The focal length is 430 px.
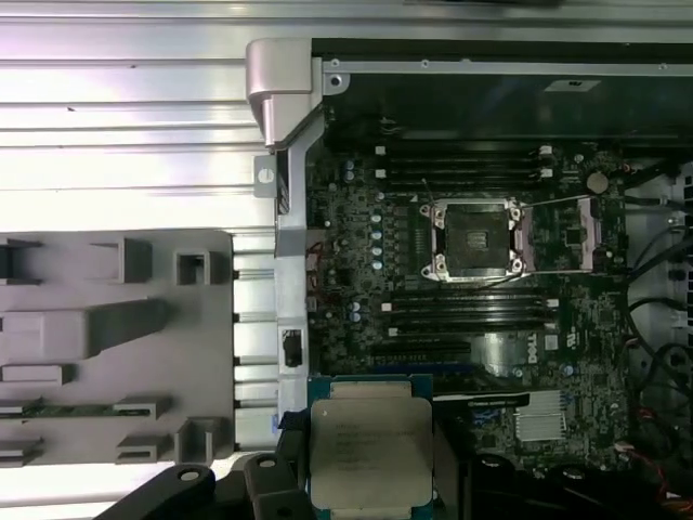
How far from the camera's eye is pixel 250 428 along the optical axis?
1.290ft

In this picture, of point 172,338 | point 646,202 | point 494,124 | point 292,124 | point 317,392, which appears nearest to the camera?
point 317,392

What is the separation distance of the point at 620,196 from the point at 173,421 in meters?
0.462

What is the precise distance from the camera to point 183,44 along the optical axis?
15.60 inches

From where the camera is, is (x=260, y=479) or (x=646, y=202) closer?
(x=260, y=479)

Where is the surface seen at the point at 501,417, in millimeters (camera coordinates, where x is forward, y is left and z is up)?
(386, -141, -138)

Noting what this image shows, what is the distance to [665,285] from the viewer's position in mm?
411

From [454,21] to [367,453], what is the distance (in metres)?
0.412

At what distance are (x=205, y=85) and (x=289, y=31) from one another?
0.094 metres

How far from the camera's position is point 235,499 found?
98mm

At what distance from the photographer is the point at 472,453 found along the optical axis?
4.57 inches

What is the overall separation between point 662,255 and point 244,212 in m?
0.359

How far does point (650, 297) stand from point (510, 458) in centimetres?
20.6

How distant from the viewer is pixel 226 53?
39.8 centimetres

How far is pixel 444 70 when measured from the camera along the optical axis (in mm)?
238

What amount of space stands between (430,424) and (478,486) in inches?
1.68

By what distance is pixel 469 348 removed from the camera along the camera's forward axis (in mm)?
387

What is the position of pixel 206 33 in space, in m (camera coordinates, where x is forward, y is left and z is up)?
(0.398, 0.131, 0.217)

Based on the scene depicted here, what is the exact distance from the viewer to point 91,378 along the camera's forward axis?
38.1cm

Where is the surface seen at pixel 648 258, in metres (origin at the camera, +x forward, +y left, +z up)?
(0.411, -0.293, 0.007)

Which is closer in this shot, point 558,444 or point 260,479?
point 260,479

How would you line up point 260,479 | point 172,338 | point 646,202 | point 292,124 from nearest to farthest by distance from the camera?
point 260,479
point 292,124
point 172,338
point 646,202

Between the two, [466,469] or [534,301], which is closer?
[466,469]
